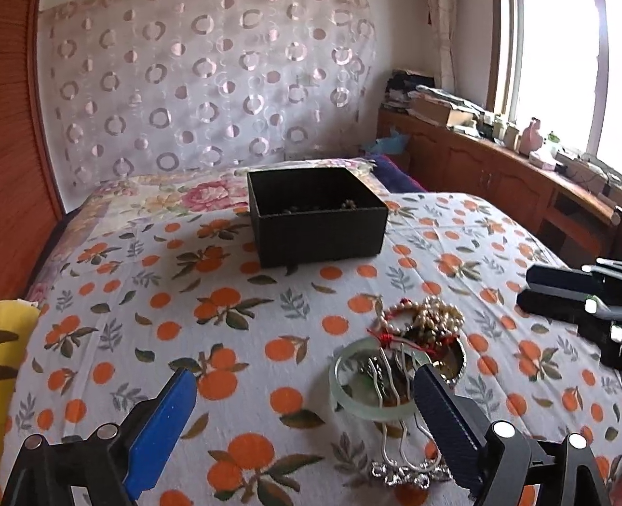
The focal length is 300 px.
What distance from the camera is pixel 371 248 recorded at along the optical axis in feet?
0.997

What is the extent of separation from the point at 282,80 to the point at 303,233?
1945 millimetres

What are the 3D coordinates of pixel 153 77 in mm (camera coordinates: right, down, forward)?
(-998, -1181, 1485)

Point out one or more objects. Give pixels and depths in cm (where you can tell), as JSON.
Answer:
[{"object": "black open box", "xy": [316, 216], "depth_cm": 26.5}, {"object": "floral quilt", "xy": [191, 197], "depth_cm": 108.3}, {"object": "silver hair comb", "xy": [408, 472], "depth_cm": 12.5}, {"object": "wooden cabinet", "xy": [499, 177], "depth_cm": 125.9}, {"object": "pale green bangle", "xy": [345, 395]}, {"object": "pearl bracelet", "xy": [441, 315]}]

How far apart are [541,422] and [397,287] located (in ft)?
0.596

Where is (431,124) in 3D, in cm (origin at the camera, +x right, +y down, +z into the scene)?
(75.7, -83.3, 165.1)

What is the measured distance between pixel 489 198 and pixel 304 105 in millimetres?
1365

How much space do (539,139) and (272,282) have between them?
5.565ft

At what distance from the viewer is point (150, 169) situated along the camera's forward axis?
1.811 metres

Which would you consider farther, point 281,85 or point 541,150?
point 281,85

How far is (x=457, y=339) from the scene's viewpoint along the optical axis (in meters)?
0.203

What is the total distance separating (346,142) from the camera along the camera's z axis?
2.163 metres

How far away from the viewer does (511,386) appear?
0.177 metres

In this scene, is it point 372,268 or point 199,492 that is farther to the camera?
point 372,268

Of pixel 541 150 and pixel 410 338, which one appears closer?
pixel 410 338

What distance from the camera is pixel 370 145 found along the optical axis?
1.899 metres

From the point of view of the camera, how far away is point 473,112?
152.4 cm

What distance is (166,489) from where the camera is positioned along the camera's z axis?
0.113m
